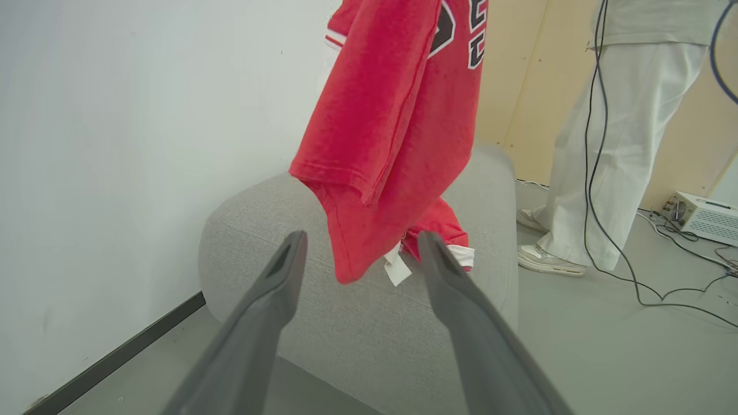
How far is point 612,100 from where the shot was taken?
0.778 m

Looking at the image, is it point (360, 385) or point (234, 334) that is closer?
point (234, 334)

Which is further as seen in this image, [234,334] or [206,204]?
[206,204]

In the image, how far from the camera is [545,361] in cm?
67.1

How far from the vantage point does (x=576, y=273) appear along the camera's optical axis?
0.984 meters

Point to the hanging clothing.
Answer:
[392,132]

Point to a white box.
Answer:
(704, 217)

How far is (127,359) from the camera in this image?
0.535 meters

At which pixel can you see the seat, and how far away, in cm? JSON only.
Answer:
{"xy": [369, 335], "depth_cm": 37.3}

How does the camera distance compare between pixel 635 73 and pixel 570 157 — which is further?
pixel 570 157

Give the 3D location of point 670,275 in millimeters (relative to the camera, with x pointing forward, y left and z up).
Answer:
(1053, -1210, -306)

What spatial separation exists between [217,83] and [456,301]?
62.9 cm

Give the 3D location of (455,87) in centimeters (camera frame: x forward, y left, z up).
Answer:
(21.7, -6.8, 8.7)

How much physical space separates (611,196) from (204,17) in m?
1.141

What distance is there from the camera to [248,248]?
1.453 ft

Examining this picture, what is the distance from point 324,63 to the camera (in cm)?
80.8

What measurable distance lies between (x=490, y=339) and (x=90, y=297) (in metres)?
0.657

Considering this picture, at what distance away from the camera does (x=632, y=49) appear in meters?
0.713

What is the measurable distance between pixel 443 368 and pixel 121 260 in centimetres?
56.7

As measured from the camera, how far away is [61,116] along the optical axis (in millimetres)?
356
